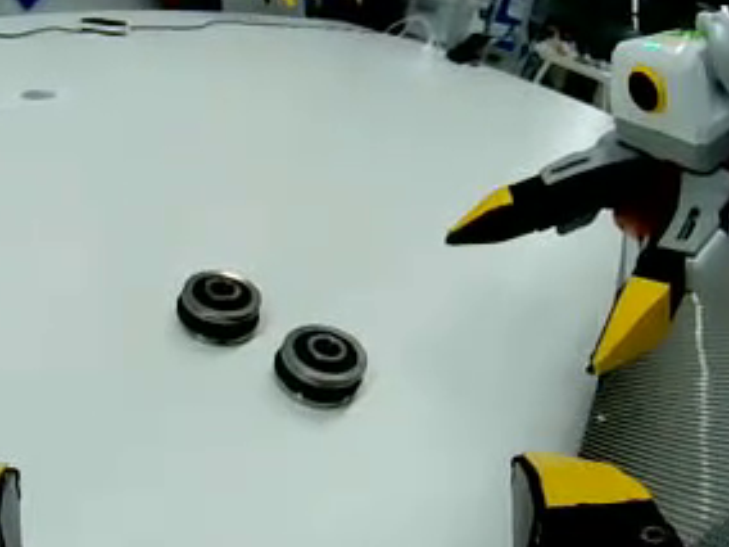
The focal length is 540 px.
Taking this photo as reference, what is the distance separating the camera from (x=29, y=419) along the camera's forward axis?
19.0 centimetres

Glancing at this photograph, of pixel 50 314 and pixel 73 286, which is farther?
pixel 73 286

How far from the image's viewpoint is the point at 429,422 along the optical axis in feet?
0.870

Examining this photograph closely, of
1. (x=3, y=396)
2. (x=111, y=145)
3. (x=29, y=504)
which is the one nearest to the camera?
(x=29, y=504)

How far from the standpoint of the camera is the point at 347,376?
251mm

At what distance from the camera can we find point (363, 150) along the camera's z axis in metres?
0.588

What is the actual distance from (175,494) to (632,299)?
208 mm

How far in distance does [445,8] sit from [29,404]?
2911 mm

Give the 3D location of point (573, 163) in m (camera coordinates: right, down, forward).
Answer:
(0.131, -0.064, 0.314)

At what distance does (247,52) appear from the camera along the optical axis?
3.049 ft

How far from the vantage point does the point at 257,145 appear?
1.719 ft

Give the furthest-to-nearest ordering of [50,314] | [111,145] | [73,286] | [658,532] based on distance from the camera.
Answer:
[111,145] → [73,286] → [50,314] → [658,532]

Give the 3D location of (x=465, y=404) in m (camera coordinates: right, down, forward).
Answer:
(0.055, 0.069, 0.282)

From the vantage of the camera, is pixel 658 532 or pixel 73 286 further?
pixel 73 286

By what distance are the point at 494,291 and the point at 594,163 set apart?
0.128 meters

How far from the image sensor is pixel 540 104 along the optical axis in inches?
50.26

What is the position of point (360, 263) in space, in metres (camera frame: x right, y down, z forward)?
(-0.003, -0.007, 0.379)

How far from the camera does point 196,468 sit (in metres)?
0.203

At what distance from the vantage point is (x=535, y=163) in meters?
0.747

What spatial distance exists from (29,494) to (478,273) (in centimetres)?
33.5

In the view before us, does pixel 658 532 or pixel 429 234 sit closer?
pixel 658 532

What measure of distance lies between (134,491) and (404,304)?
209 mm

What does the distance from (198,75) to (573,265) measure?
0.554m
